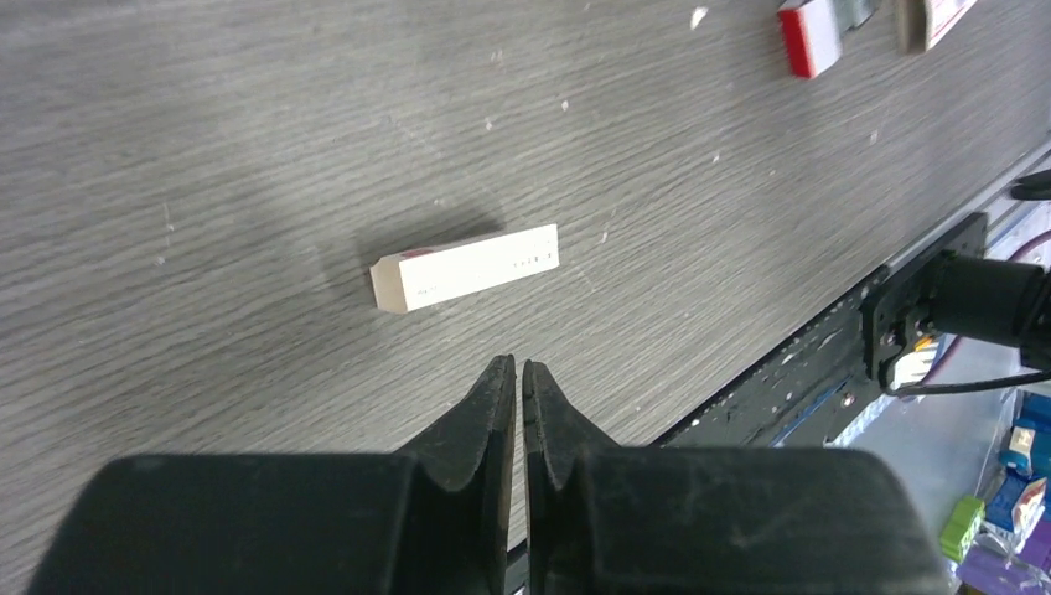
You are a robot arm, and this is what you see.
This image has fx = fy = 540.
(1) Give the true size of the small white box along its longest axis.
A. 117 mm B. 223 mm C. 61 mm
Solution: C
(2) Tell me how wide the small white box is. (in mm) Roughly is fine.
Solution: 15 mm.
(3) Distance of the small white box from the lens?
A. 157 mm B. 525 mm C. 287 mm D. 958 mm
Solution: A
